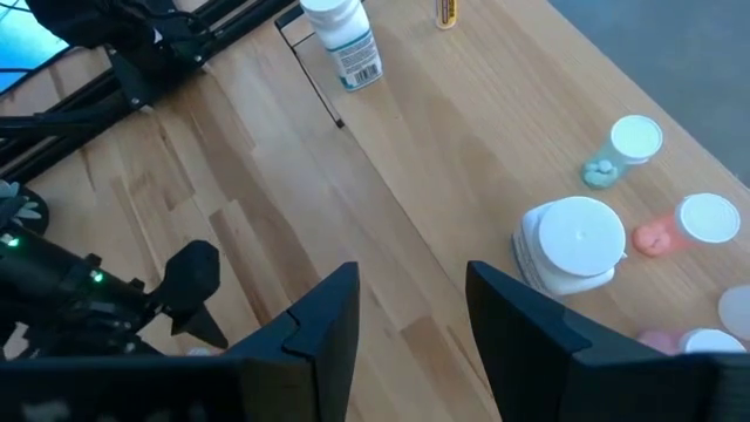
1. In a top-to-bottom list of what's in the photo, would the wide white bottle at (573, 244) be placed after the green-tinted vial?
Yes
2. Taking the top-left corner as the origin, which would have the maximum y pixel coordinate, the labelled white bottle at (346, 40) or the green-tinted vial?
The green-tinted vial
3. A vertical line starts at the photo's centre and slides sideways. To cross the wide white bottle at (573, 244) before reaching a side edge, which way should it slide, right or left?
Right
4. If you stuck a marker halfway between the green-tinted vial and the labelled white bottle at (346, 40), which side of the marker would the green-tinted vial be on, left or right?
Right
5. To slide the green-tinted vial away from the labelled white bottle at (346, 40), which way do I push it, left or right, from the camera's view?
Right
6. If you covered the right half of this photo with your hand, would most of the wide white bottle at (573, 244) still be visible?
No
